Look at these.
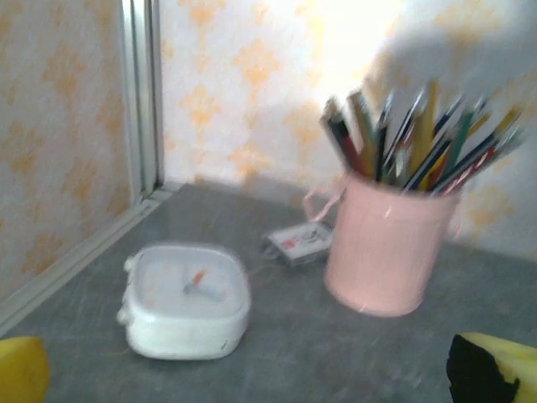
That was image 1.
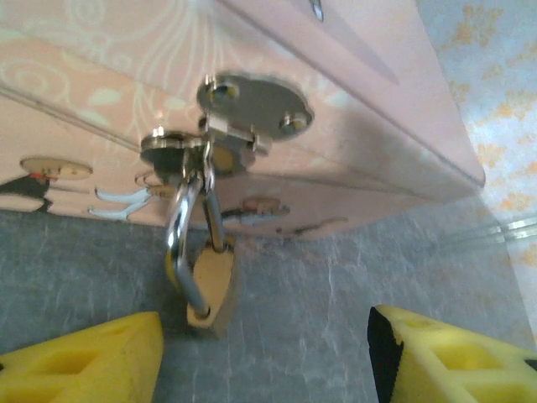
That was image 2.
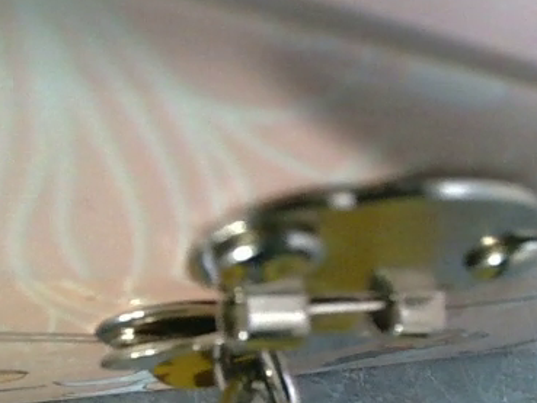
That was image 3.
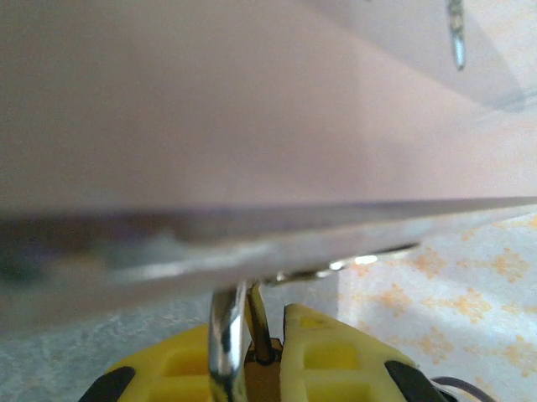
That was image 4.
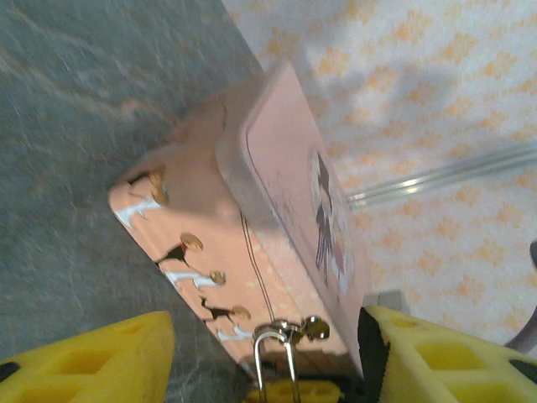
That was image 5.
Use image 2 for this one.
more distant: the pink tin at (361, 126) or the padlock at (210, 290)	padlock
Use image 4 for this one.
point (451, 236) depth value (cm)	60.5
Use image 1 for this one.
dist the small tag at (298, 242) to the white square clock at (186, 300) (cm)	16.0
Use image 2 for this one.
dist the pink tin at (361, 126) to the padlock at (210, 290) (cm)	6.3
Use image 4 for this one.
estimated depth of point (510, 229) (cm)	57.1
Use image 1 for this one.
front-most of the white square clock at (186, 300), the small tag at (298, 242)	white square clock
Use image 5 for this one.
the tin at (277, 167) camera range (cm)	17.6
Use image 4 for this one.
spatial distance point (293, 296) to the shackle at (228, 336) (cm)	31.1
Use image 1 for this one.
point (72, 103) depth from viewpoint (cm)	42.9
